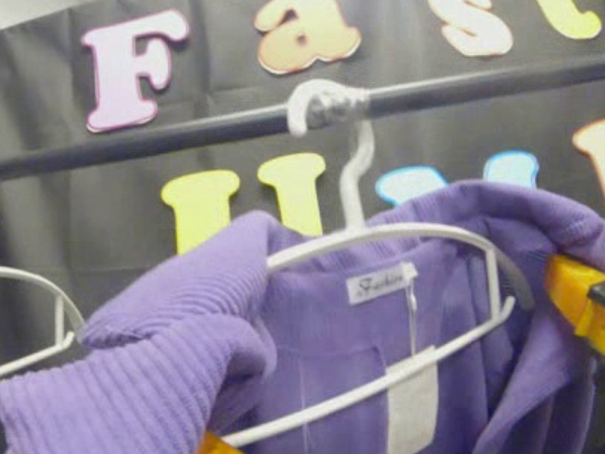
Between point (x=66, y=179) and the black rail at (x=201, y=134), how far is it in cm? Answer in a sentence.
Answer:
Between the black rail at (x=201, y=134) and point (x=66, y=179), the distance is 86.4 cm.
Seen from the camera, which is farther off, point (x=66, y=179) or the purple cardigan at (x=333, y=347)? Answer in a sentence.
Answer:
Given point (x=66, y=179) and the purple cardigan at (x=333, y=347), the farther one from the lens is point (x=66, y=179).
what is distance of the black rail at (x=201, y=134) to the camera
(Unit: cm) Answer in a sentence.
Answer:
The depth at the black rail at (x=201, y=134) is 28.0 cm.
Which is further off, point (x=492, y=244) or point (x=63, y=183)? Answer in a sentence.
Answer:
Comparing how far point (x=492, y=244) and point (x=63, y=183) are from the camera, the farther is point (x=63, y=183).
Give an estimate of the distance between point (x=336, y=362) and the purple cardigan at (x=333, y=347). (Unit: cm) Tell me briefly.
Answer:
Straight-line distance, point (x=336, y=362) to the purple cardigan at (x=333, y=347): 1.0 cm.
Camera-to-point (x=146, y=148) range in cm? Answer in a sentence.
Answer:
Point (x=146, y=148) has a depth from the camera of 28.4 cm.
